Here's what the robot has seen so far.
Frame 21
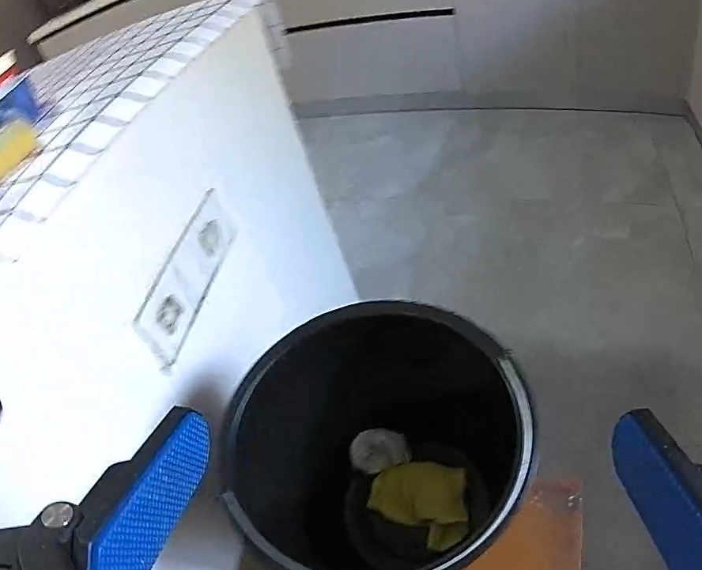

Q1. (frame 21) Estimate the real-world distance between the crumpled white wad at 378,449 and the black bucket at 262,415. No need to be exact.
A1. ~17 cm

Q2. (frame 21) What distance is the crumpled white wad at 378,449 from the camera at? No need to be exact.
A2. ~51 cm

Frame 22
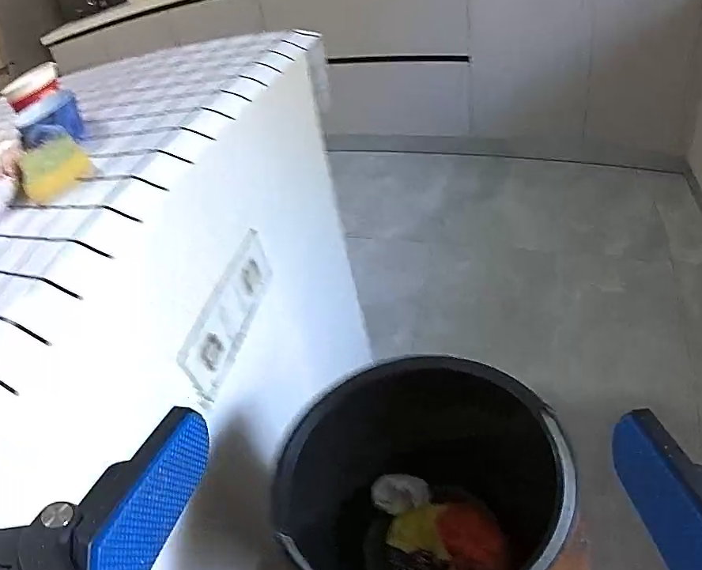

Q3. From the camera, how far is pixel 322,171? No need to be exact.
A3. ~72 cm

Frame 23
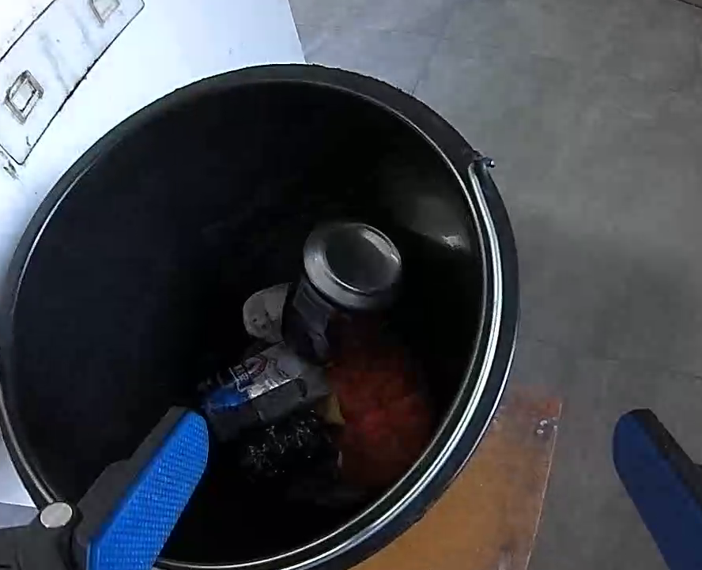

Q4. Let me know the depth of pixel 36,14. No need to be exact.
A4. ~26 cm

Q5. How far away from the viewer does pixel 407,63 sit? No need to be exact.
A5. ~115 cm

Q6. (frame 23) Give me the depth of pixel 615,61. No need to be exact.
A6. ~106 cm

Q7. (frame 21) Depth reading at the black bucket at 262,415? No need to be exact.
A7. ~40 cm

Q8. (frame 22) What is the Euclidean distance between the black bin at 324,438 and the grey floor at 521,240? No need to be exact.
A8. ~122 cm

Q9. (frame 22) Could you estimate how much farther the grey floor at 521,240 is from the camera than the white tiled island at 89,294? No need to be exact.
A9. ~118 cm

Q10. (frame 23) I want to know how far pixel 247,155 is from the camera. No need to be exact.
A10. ~27 cm

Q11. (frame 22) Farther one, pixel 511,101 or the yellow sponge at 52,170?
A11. Pixel 511,101

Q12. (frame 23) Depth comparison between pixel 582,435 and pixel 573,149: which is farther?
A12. Pixel 573,149

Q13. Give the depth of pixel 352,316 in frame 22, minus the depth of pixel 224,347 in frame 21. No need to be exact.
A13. 36 cm

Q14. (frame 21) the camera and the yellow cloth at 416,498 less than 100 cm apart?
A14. Yes

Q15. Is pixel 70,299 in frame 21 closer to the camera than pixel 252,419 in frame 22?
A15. Yes

